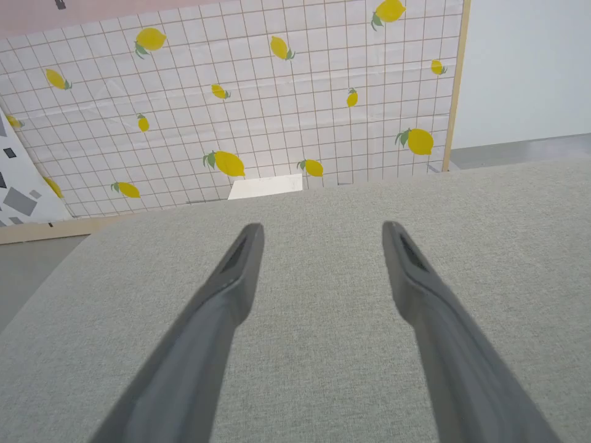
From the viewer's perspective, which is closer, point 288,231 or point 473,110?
point 288,231

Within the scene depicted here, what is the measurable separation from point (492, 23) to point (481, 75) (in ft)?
0.51

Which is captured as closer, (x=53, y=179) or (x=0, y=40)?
(x=0, y=40)

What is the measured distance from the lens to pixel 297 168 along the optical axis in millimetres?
952

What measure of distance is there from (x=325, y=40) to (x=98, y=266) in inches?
27.78

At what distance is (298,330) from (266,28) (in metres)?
0.75

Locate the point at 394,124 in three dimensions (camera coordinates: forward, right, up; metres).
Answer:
(0.868, 0.295, 0.290)

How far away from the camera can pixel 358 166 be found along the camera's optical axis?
3.115 ft

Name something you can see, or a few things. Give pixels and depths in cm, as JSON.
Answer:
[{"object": "lemon-patterned panel", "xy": [264, 111], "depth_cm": 84.5}]

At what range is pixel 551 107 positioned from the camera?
1023 millimetres

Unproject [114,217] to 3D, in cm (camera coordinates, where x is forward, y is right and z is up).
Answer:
(106.0, -62.0, 1.5)

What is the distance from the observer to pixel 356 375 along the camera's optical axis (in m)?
0.21

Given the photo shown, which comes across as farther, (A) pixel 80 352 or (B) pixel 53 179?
(B) pixel 53 179

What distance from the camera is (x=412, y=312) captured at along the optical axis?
0.09 meters

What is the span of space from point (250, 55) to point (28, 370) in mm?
755

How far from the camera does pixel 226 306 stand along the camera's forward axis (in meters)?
0.08

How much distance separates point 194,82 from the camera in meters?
0.80

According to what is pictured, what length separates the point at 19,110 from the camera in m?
0.84
